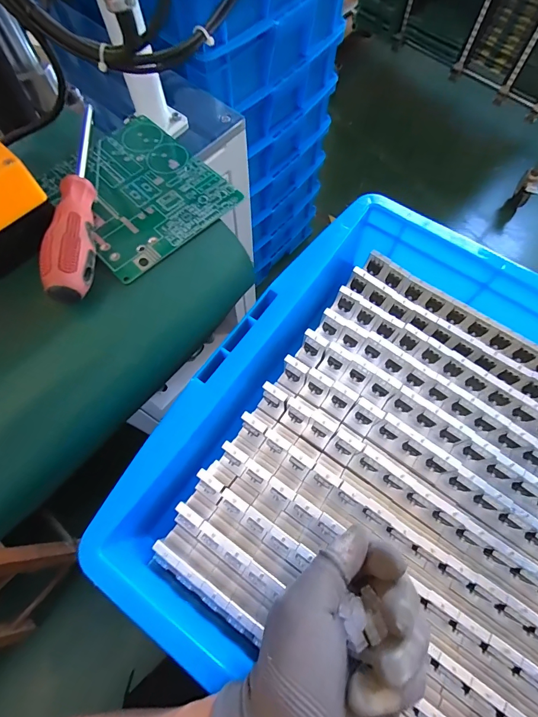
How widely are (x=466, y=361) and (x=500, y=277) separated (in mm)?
87

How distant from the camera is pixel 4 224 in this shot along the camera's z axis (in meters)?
0.25

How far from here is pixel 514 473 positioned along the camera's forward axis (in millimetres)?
323

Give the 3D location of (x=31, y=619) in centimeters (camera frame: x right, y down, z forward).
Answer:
(-57.6, 63.4, 89.2)

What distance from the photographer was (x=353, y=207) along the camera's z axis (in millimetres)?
378

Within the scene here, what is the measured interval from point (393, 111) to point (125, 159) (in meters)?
1.93

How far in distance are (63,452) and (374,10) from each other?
194.5cm

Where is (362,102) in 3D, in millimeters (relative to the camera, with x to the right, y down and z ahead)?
(462, -1266, 1820)

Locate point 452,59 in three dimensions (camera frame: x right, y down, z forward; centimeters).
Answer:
(70.6, -115.2, 141.6)

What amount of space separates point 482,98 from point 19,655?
93.82 inches

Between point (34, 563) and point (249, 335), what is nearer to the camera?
point (249, 335)

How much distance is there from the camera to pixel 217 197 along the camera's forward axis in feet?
1.00

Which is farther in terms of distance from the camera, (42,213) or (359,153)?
(359,153)

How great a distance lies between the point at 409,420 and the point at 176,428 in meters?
0.23

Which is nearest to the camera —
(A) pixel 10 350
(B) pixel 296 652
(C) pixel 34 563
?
(B) pixel 296 652

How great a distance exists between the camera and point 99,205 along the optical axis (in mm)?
309

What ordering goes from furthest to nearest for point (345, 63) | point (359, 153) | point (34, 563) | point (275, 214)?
point (345, 63) > point (359, 153) > point (275, 214) > point (34, 563)

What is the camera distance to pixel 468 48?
1.36m

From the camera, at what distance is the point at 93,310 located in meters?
0.27

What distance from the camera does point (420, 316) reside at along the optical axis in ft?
1.25

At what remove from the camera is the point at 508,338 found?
0.37 meters

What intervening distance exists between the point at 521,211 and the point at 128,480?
1.89 metres

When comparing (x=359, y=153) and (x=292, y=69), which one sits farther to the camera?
(x=359, y=153)
